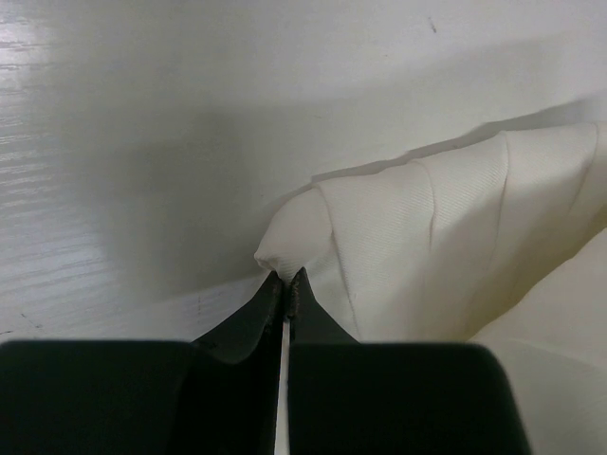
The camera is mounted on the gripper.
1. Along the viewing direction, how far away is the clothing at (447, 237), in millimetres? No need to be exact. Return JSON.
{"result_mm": 174}
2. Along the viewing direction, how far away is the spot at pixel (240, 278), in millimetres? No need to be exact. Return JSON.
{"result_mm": 148}
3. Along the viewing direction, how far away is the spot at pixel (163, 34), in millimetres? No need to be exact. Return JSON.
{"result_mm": 101}
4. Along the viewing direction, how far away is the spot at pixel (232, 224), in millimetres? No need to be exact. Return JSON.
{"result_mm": 136}
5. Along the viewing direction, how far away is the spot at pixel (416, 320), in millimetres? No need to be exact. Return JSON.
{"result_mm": 200}
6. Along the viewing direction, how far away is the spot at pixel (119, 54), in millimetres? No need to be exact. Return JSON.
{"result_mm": 98}
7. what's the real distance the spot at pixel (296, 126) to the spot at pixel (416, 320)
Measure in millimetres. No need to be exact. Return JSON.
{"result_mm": 127}
